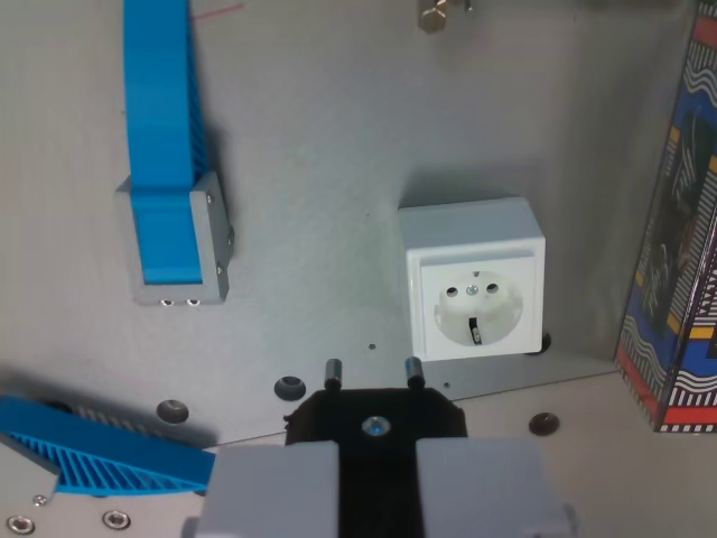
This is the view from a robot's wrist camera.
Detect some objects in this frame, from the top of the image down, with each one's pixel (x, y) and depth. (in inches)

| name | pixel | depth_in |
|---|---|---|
| white power socket | [475, 270] | 11.8 |
| colorful patterned box | [667, 351] | 12.4 |

